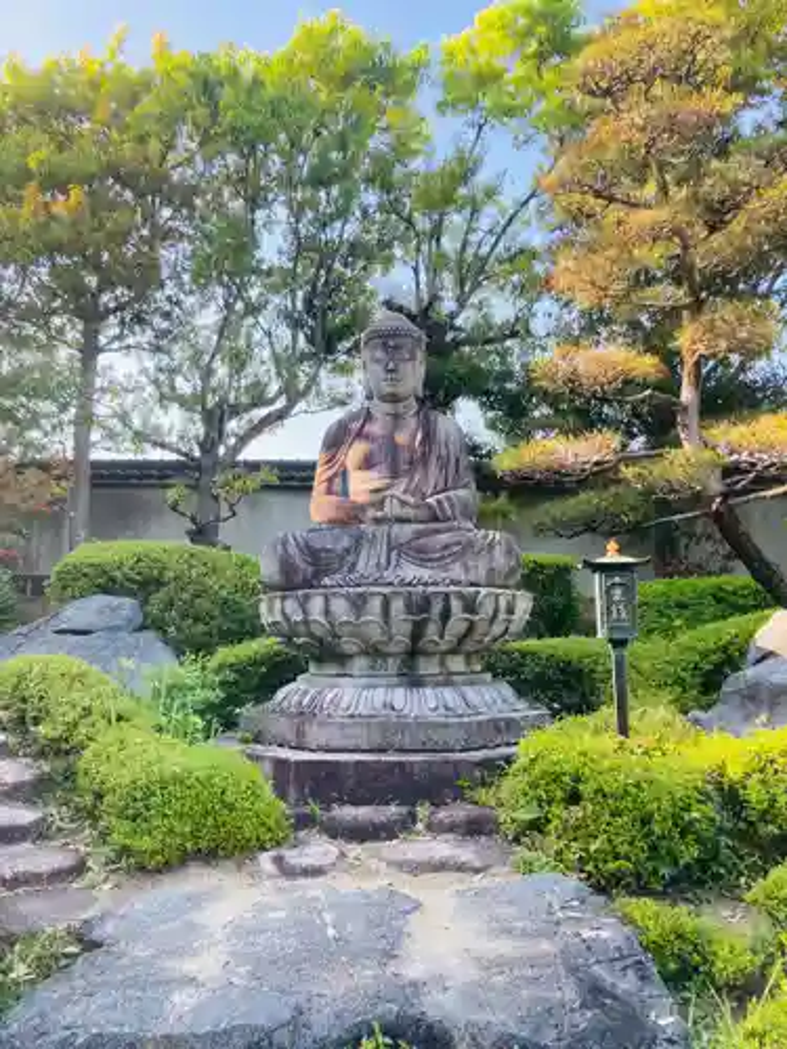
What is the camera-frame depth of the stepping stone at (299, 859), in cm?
373.6
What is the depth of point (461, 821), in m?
4.152
